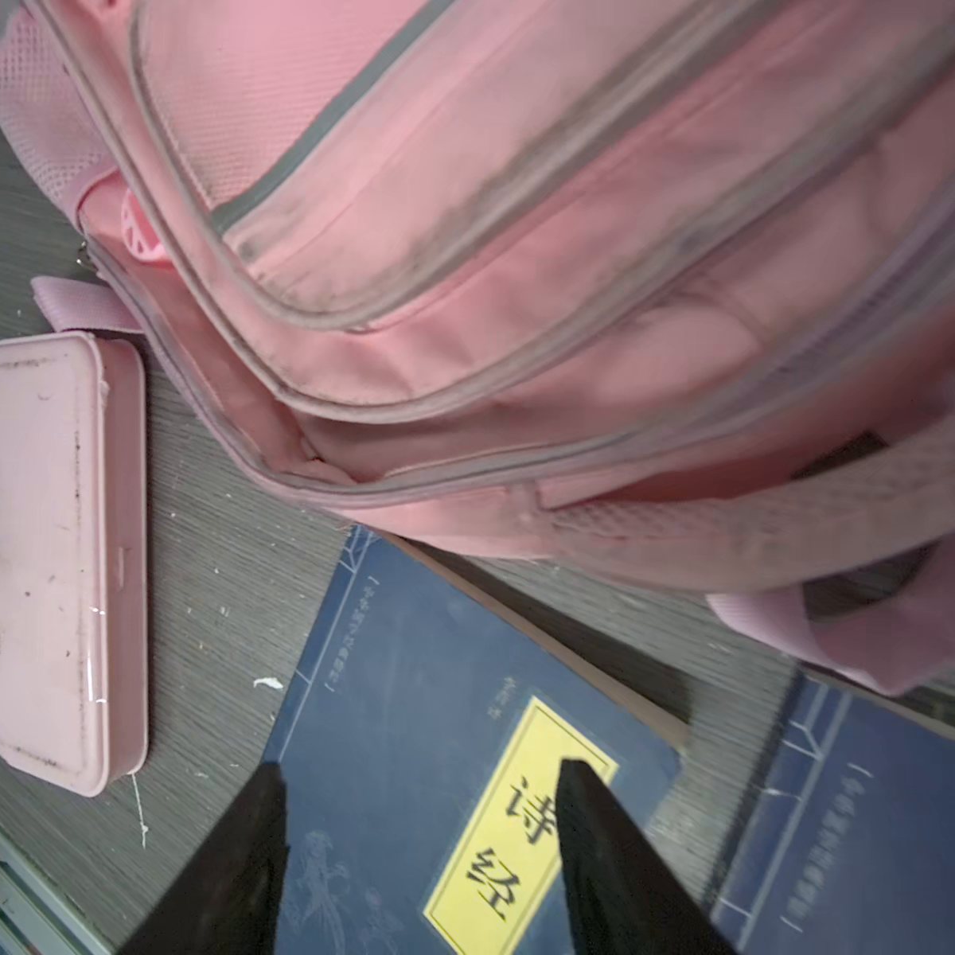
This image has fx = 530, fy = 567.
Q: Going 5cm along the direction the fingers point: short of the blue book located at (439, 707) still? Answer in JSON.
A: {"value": true}
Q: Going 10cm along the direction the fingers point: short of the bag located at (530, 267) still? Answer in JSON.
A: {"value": false}
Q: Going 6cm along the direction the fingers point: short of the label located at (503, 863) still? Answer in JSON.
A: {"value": false}
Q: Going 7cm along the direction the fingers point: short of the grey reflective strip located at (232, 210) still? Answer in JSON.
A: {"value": true}
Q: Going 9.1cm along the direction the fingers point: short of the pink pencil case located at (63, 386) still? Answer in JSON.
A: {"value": true}
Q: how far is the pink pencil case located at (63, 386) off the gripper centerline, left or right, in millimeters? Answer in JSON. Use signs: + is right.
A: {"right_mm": -162}
